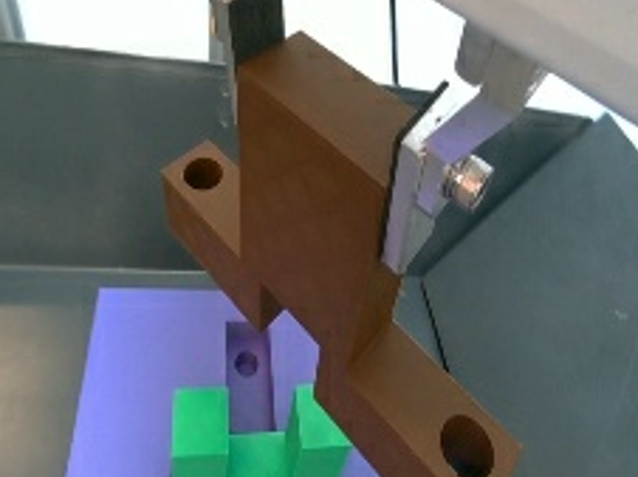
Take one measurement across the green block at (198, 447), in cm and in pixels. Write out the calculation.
Actual size ≈ 2.8 cm
Edges: (173, 447), (227, 447)
Size in pixels = 227 − 173 = 54 px
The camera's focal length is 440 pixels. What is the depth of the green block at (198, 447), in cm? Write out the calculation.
Depth = focal length × actual size ÷ size in pixels = 440 × 2.8 ÷ 54 = 22.8 cm
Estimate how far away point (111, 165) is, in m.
0.38
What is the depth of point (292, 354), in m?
0.34
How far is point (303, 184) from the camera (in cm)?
14.0
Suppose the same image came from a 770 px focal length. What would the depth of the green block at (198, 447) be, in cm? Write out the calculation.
Depth = focal length × actual size ÷ size in pixels = 770 × 2.8 ÷ 54 = 39.9 cm
